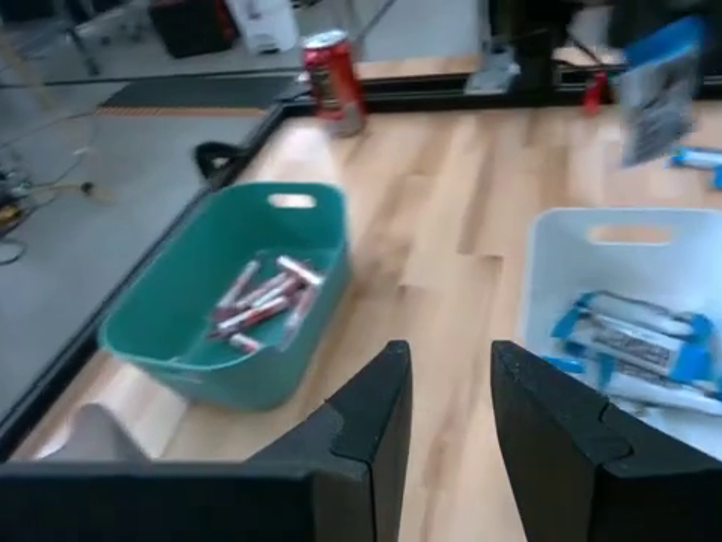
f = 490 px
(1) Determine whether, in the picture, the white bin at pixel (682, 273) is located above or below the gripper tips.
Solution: above
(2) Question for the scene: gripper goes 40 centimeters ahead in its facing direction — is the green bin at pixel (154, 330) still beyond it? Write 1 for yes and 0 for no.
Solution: 0
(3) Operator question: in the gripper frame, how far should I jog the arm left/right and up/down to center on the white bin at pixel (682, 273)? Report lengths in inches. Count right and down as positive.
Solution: +7.6, +2.6
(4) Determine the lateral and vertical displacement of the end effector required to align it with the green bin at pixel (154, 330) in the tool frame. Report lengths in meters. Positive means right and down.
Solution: -0.221, +0.124
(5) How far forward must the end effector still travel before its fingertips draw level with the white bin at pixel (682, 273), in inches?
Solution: 9.6
